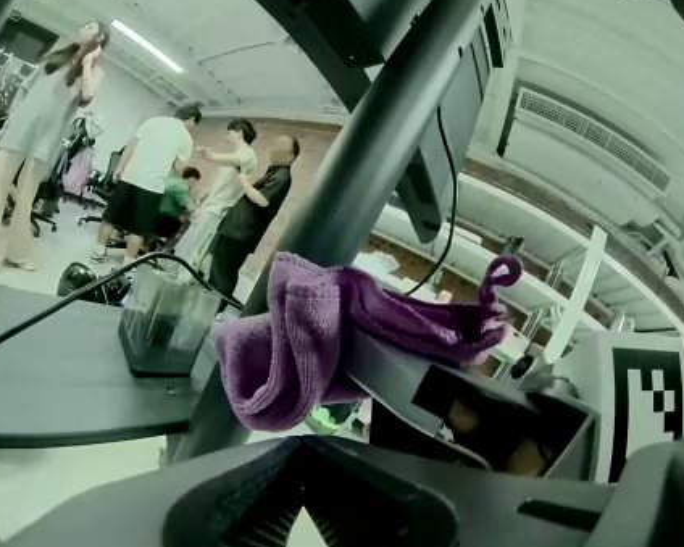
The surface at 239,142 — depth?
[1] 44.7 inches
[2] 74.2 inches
[2]
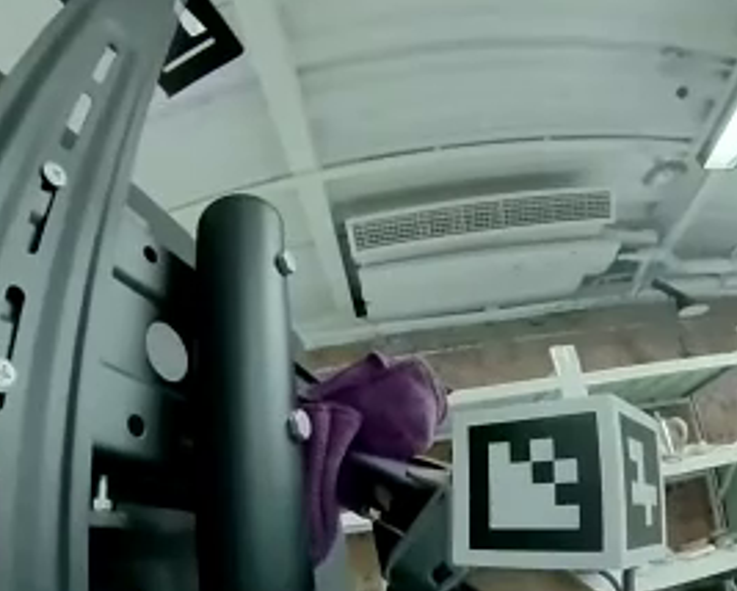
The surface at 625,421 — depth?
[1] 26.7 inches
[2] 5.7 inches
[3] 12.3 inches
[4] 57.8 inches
[2]
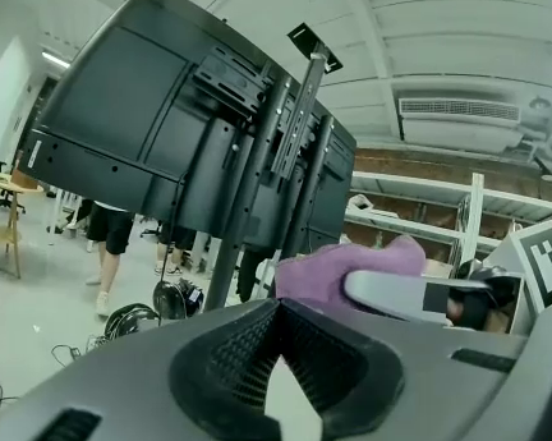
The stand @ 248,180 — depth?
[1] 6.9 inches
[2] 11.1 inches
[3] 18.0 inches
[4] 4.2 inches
[3]
